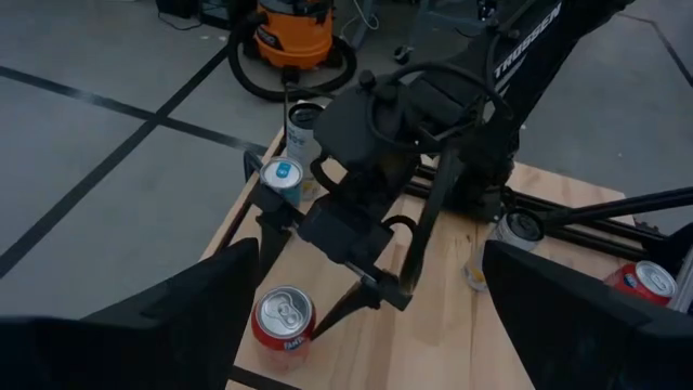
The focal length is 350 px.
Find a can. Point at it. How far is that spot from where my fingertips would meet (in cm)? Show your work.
Where the fingertips would meet: pixel (381, 259), depth ≈ 11.0 cm
Can: pixel (284, 319), depth ≈ 33.7 cm
Forward = object depth − fingertip depth = 33.7 − 11.0 = 22.7 cm
Right of the fingertips ≈ -7.2 cm
Down from the fingertips ≈ 9.7 cm
Distance = √(forward² + right² + down²) = √(22.7² + (-7.2)² + 9.7²) = 25.7 cm
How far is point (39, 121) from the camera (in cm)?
171.5
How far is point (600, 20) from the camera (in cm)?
37.9
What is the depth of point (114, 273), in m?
1.30
